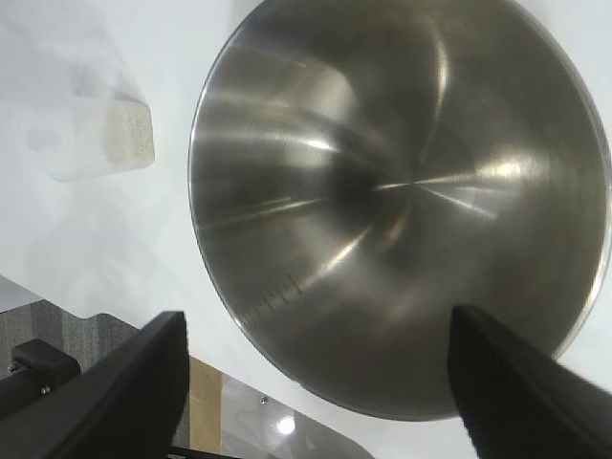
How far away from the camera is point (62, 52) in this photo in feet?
1.205

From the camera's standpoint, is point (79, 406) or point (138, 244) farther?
point (138, 244)

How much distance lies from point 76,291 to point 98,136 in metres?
0.155

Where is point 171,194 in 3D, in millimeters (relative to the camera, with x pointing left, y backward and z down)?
(96, -342, -17)

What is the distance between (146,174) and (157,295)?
8.9 centimetres

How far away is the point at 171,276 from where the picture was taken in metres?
0.354

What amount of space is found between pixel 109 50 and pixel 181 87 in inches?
2.77

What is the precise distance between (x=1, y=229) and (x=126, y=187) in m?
0.173

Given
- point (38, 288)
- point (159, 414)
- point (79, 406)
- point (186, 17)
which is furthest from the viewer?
point (38, 288)

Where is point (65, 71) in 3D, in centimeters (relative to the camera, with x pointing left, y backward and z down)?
(18.1, -36.9, -11.0)

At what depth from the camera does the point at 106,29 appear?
0.340m

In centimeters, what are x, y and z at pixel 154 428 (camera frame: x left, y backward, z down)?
(3.1, -9.9, 4.2)

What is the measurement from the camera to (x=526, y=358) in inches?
3.60

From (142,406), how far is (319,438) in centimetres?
24.4

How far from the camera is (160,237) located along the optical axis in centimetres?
35.4

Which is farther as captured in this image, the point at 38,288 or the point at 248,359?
the point at 38,288

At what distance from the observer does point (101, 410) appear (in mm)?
77

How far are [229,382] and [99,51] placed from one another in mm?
249

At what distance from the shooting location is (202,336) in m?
0.346

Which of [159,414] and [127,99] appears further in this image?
[127,99]

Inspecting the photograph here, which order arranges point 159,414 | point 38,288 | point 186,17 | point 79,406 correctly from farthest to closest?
point 38,288 → point 186,17 → point 159,414 → point 79,406

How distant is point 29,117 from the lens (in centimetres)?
40.5

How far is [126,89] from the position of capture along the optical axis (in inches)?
13.31
